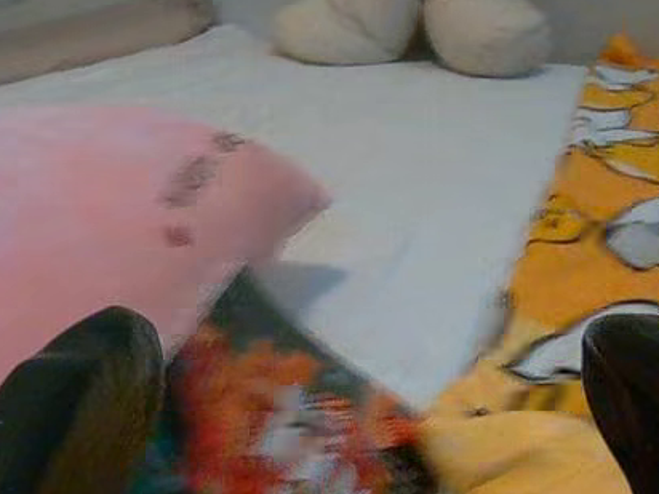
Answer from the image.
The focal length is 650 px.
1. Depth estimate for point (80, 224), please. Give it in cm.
27.0 centimeters
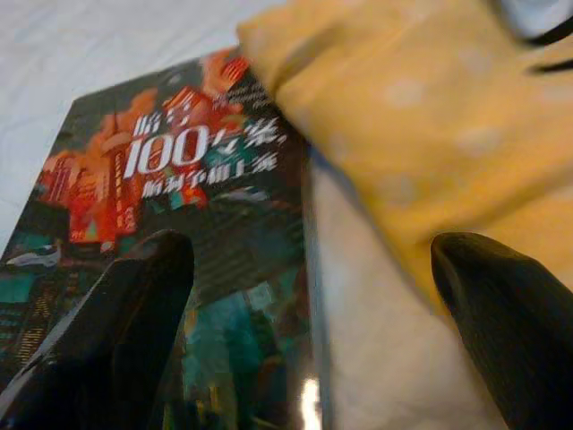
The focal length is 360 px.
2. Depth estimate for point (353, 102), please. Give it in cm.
11.8 centimeters
